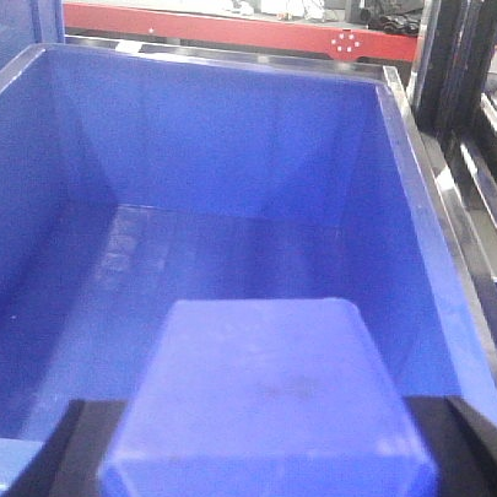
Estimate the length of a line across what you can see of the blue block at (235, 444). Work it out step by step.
Real size ≈ 3.7 cm
Endpoints: (111, 444), (422, 444)
Size in pixels = 422 − 111 = 311 px
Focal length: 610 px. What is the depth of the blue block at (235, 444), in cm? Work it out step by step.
Distance = focal length × real size ÷ size in pixels = 610 × 3.7 ÷ 311 = 7.3 cm
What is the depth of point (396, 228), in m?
0.441
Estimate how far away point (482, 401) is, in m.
0.279
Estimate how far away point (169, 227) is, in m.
0.652
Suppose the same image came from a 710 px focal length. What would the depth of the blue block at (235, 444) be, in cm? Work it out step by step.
Distance = focal length × real size ÷ size in pixels = 710 × 3.7 ÷ 311 = 8.4 cm
